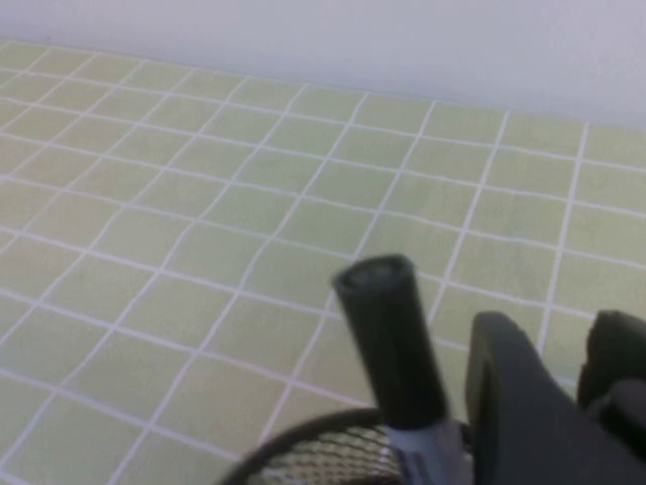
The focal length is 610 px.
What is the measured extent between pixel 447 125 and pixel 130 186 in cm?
21.5

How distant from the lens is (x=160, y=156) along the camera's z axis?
415 millimetres

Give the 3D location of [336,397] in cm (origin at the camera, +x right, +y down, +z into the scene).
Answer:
(1.0, 6.5, 26.6)

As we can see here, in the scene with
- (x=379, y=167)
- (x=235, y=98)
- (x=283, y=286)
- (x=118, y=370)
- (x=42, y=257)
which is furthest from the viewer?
(x=235, y=98)

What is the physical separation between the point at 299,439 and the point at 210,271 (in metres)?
0.115

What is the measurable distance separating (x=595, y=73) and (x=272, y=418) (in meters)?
0.293

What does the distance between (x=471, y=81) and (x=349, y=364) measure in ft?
0.785

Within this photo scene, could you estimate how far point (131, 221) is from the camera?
36.6cm

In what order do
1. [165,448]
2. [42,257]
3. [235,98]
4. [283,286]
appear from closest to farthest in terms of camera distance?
[165,448]
[283,286]
[42,257]
[235,98]

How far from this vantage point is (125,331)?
305 mm

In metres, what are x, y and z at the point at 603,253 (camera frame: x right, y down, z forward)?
(0.148, 0.002, 0.316)

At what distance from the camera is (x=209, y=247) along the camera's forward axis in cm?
34.4

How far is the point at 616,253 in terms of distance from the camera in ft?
1.035

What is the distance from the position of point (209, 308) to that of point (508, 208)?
17.7cm

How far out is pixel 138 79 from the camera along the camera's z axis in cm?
49.8

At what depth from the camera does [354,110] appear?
0.440 m

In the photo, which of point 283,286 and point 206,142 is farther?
point 206,142

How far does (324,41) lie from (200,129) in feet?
0.364

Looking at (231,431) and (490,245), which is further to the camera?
(490,245)

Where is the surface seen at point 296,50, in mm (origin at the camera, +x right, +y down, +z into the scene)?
(-14, -150, 460)

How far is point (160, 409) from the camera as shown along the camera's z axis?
0.270 metres

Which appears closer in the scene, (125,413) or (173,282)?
(125,413)

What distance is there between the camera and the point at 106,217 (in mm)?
372
